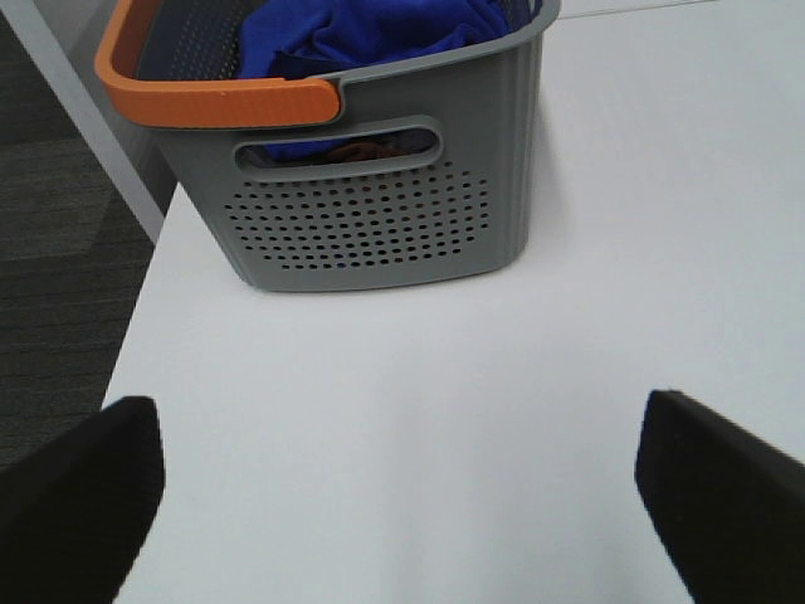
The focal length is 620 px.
Query: In relation to the orange grip seen at (213, 96), is the grey perforated basket seen at (376, 213) right or left in the image?
Result: right
Query: As seen in the frame, should the orange grip seen at (213, 96) be carried up or down to reach the grey perforated basket seen at (376, 213)?
Result: down
Query: Would 50 cm of travel straight ahead put the fingertips further forward than the orange grip seen at (213, 96)?
Result: yep
